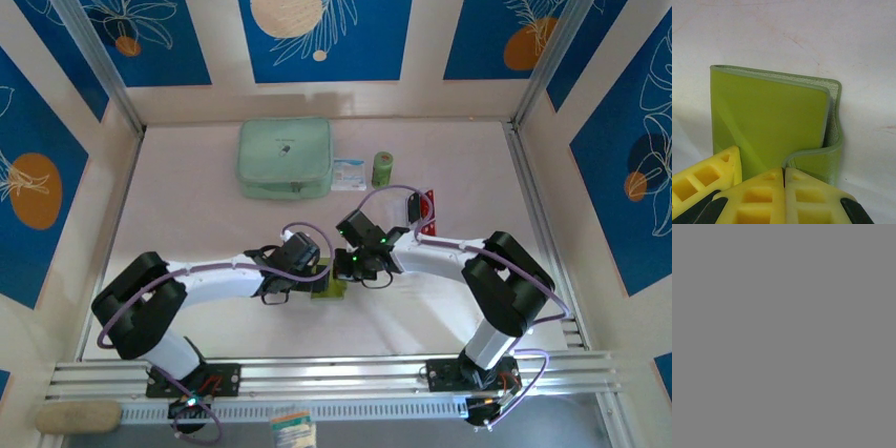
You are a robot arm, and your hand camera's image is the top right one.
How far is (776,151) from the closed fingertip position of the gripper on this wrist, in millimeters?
14

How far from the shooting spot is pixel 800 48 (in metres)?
0.096

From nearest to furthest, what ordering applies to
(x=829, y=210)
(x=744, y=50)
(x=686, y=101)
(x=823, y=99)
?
1. (x=829, y=210)
2. (x=823, y=99)
3. (x=744, y=50)
4. (x=686, y=101)

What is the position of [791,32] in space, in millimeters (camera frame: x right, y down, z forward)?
(4, -42, 96)

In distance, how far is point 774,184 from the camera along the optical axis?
0.240 feet

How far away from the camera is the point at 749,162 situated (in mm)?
112

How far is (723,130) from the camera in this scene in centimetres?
11.7

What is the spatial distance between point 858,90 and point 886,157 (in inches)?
1.41

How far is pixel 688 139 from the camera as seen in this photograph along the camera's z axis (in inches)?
6.44

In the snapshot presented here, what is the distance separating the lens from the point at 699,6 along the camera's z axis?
0.391ft

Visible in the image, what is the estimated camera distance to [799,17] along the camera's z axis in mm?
92

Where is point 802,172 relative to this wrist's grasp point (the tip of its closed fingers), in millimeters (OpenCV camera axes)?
(9, -3, 0)

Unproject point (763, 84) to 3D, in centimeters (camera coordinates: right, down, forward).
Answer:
(-1.0, -1.4, 9.3)

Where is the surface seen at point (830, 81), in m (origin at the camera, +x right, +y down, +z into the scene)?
(0.023, -0.015, 0.092)

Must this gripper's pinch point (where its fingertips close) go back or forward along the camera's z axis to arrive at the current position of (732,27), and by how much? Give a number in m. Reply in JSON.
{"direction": "forward", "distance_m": 0.018}

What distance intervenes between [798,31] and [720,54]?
5.7 centimetres

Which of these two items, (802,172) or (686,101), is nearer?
(802,172)

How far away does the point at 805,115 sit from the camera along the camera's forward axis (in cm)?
8.7

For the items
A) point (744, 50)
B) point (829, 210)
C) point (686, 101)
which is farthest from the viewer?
point (686, 101)

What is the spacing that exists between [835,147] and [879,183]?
0.031 m

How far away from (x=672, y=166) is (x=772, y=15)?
0.592 ft

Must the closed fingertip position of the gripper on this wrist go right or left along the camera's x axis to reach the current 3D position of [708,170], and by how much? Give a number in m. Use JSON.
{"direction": "left", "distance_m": 0.039}

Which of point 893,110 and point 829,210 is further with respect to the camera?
point 893,110

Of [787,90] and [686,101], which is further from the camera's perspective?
[686,101]

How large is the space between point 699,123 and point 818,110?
109 millimetres

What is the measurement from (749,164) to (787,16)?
0.287 feet

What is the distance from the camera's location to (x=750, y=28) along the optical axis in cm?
10.6
